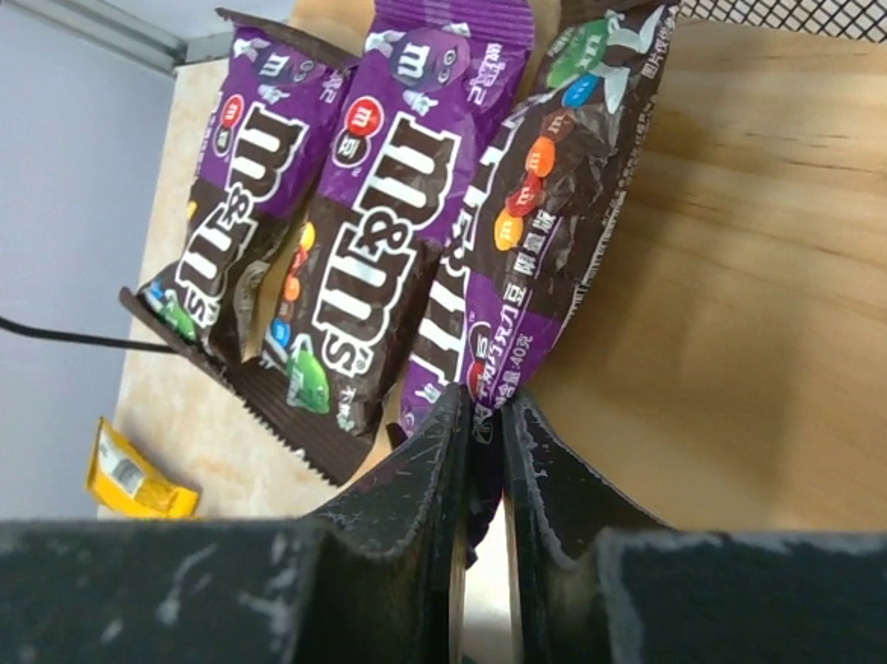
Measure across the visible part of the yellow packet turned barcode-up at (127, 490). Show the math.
True size ≈ 4.3 cm
Edge pixels: (113, 508), (148, 464)
Apparent size = √((148 - 113)² + (508 - 464)²) = 56 px
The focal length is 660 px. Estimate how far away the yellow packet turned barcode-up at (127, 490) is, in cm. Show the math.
Distance = focal length × true size / apparent size = 660 × 4.3 / 56 = 50.7 cm
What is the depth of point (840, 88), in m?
0.138
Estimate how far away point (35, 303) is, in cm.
55.7
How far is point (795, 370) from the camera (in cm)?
13.5
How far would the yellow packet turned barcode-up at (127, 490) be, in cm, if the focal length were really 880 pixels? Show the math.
Distance = focal length × true size / apparent size = 880 × 4.3 / 56 = 67.6 cm
